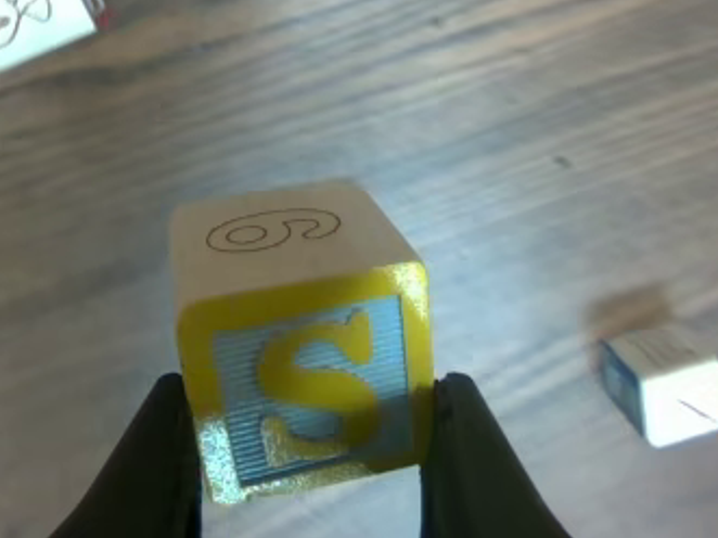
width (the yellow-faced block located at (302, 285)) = 1.1 inches
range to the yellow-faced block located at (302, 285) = 3.2 inches
